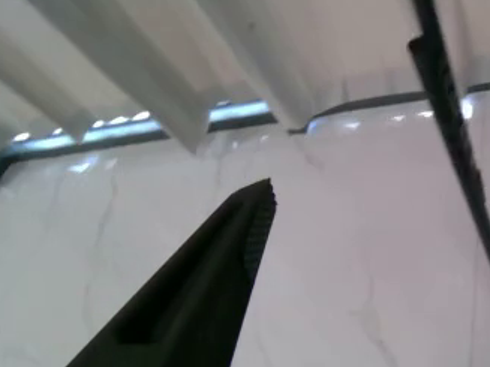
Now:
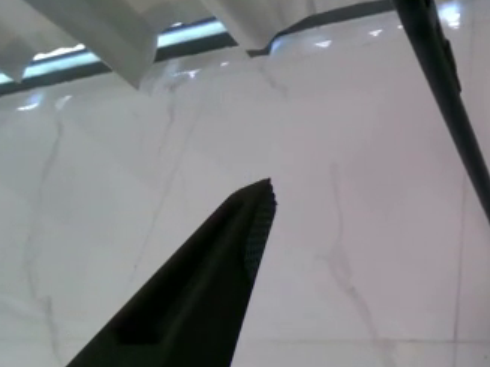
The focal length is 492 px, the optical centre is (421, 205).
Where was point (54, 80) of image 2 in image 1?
[110, 144]
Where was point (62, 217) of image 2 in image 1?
[117, 269]
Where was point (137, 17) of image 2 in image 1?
[195, 94]
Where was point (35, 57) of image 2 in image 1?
[94, 125]
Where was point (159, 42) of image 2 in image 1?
[211, 117]
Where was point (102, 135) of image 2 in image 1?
[154, 196]
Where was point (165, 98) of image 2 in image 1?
[213, 165]
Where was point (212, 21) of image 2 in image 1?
[258, 102]
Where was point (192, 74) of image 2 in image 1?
[236, 146]
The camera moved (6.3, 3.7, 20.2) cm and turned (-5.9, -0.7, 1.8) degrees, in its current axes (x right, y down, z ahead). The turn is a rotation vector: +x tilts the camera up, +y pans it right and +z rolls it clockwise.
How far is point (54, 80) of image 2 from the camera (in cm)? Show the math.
Same point in image 1: (110, 144)
Lens distortion: small
Without the rotation = (110, 144) rotated by (5.9, 0.7, -1.8) degrees = (111, 102)
Parallax in x = 111 - 54 = 57 px
Pixels from centre = 111 - 421 = -310 px
Depth = (focal length × move right - pixels from centre × move ahead) / parallax = (492 × 6.3 - (-310) × 20.2) / 57 = (3099.6 - (-6262)) / 57 = 9361.6 / 57 = 164.2 cm
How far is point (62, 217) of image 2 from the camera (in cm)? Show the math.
Same point in image 1: (117, 269)
Lens distortion: too large to triangulate
Estimated depth ≈ 131.8 cm
